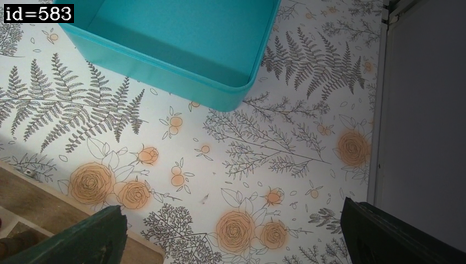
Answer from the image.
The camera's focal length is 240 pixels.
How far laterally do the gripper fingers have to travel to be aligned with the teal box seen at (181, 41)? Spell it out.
Left: seven centimetres.

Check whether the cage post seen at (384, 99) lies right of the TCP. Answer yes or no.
Yes.

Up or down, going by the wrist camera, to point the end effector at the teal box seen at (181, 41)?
Up.

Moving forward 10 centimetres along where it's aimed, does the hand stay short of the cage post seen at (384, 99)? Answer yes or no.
Yes.

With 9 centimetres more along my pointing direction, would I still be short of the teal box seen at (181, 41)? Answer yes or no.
Yes.

